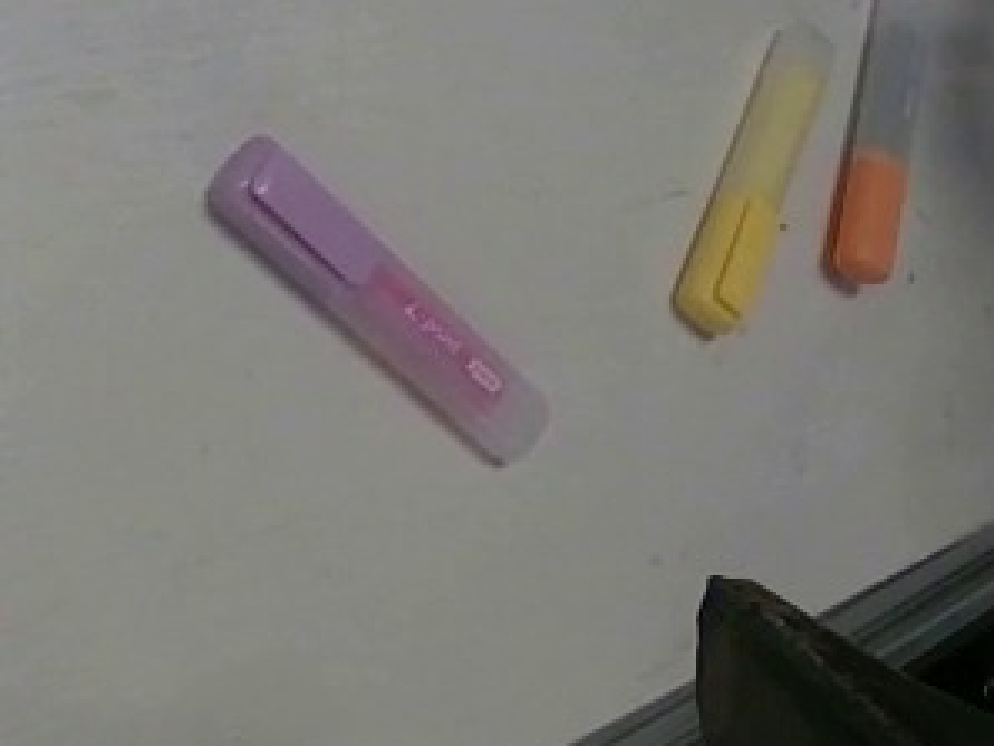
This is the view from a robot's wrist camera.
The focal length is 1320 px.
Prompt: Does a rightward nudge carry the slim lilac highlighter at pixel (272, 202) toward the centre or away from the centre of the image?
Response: toward the centre

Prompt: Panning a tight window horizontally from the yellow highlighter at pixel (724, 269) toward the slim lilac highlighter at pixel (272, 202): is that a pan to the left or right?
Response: left

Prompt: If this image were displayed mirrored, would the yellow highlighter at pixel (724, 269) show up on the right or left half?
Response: left

